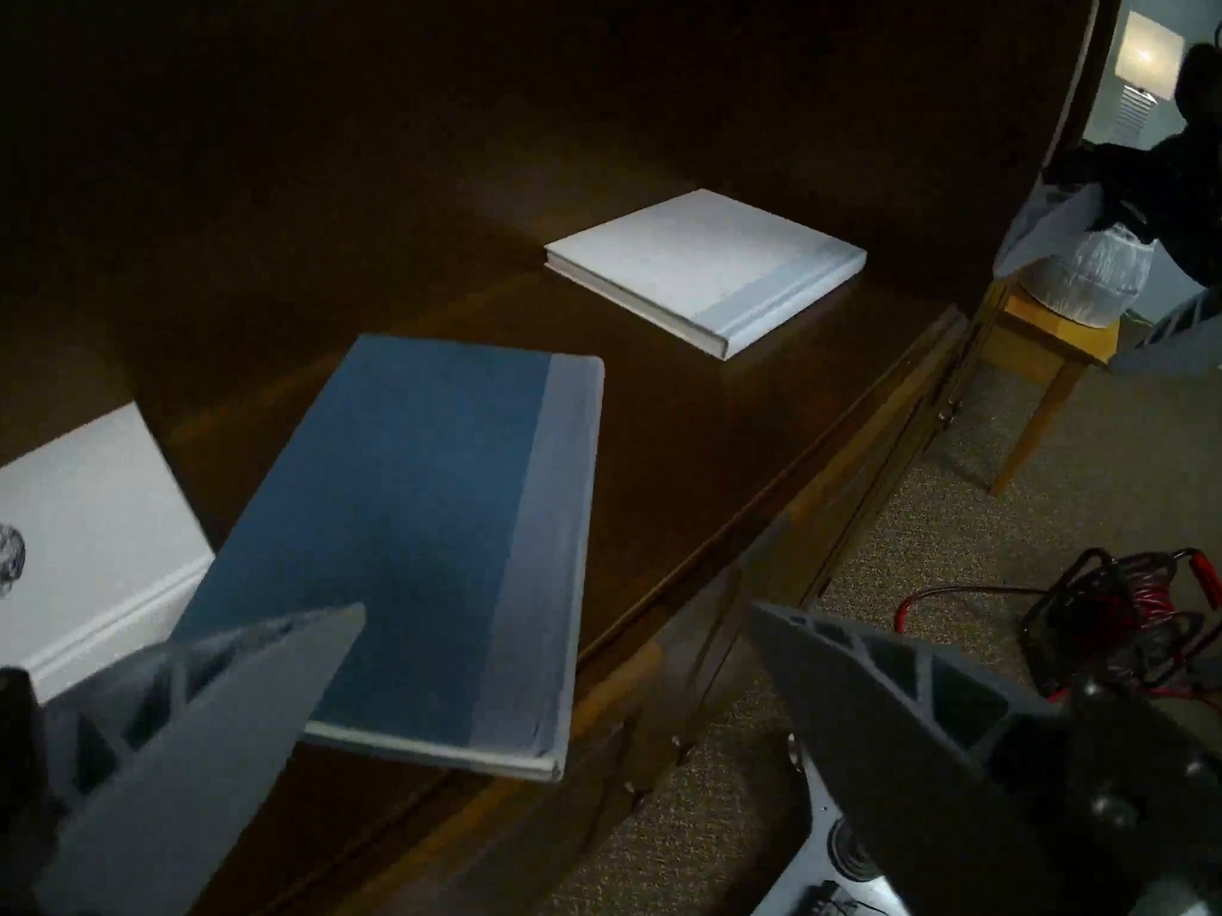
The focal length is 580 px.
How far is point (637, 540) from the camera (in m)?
0.302
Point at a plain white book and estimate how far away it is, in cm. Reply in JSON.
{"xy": [702, 263], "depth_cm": 48.3}
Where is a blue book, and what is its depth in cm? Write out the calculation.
Pixel: (428, 496)
Edges: (231, 533), (583, 570)
Size in pixels = sqrt((583 - 231)^2 + (570 - 533)^2) = 354 px
Actual size: about 16.2 cm
Distance = focal length * actual size / size in pixels = 580 * 16.2 / 354 = 26.5 cm
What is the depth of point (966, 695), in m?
0.069
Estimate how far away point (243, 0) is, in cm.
25.1
